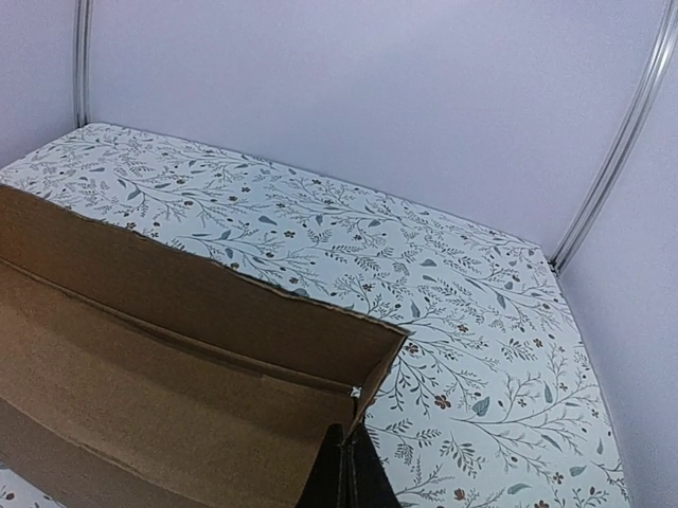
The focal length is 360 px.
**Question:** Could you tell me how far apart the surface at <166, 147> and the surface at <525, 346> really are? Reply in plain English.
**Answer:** The surface at <166, 147> and the surface at <525, 346> are 0.747 meters apart.

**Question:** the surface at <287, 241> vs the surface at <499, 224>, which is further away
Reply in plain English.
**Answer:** Given the surface at <287, 241> and the surface at <499, 224>, the farther one from the lens is the surface at <499, 224>.

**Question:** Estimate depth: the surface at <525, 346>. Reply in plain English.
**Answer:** In this image, the depth of the surface at <525, 346> is roughly 0.444 meters.

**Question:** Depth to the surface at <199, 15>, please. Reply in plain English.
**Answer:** The surface at <199, 15> lies at roughly 0.572 meters from the camera.

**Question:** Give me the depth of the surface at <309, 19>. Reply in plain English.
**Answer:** The surface at <309, 19> sits 0.557 meters from the camera.

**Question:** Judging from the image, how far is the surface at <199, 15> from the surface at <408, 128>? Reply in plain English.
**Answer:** The straight-line distance between the surface at <199, 15> and the surface at <408, 128> is 0.475 meters.

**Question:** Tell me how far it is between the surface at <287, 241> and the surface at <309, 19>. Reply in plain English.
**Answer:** The actual distance between the surface at <287, 241> and the surface at <309, 19> is close to 0.407 meters.

